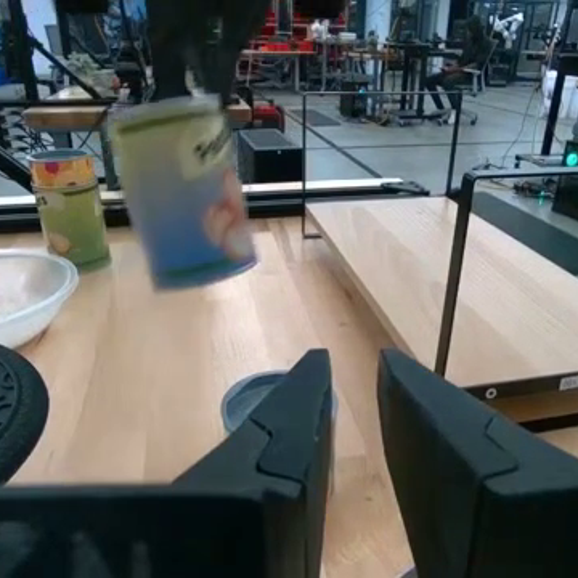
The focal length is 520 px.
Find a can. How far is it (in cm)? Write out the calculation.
Position in the image: (68, 206)
Edges: (66, 188), (79, 269)
Apparent span = √((79 − 66)² + (269 − 188)²) = 82 px
Real span ≈ 9.0 cm
Depth = focal length × real span ÷ apparent span = 520 × 9.0 ÷ 82 = 57.1 cm
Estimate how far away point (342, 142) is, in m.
3.79
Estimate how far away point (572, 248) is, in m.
2.72
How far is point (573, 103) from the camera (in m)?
3.62
